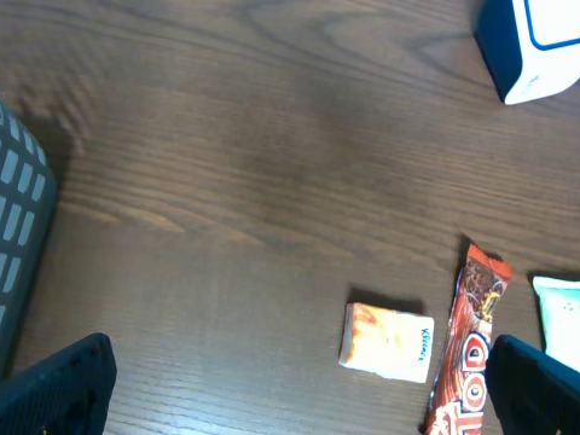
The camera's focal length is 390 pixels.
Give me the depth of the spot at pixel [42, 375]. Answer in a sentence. The distance between the lens and the spot at pixel [42, 375] is 7.4 cm.
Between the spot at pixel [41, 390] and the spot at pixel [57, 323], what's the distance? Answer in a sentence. A straight line from the spot at pixel [41, 390] to the spot at pixel [57, 323] would be 31.6 cm long.
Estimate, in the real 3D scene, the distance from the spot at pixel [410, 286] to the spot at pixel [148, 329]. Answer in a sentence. The direct distance between the spot at pixel [410, 286] and the spot at pixel [148, 329] works out to 24.2 cm.
